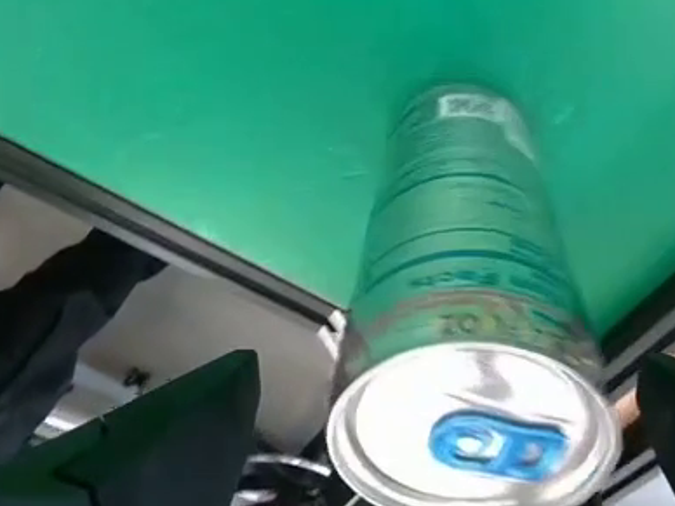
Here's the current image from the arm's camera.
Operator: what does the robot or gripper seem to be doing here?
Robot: reaching to grab a drink can
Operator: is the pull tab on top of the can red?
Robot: no, the pull tab is blue.
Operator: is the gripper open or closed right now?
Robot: it's open, with its dark fingers spread wide apart.
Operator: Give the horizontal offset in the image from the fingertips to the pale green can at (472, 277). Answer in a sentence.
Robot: Relative to the jaws, the side-to-side position of the pale green can at (472, 277) is 3 millimetres to the right.
